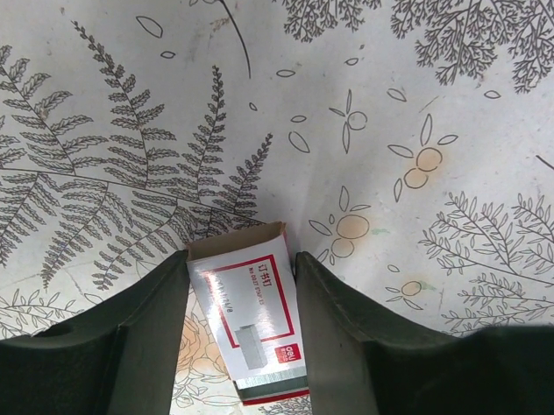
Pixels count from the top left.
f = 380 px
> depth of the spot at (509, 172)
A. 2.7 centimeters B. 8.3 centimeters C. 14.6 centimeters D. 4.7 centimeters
C
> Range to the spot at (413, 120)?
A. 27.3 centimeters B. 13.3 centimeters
B
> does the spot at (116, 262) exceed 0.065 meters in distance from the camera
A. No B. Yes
B
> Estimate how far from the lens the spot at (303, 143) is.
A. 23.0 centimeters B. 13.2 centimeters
B
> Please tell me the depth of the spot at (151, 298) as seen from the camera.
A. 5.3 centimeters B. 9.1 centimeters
B
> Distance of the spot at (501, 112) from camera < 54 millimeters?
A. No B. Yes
A
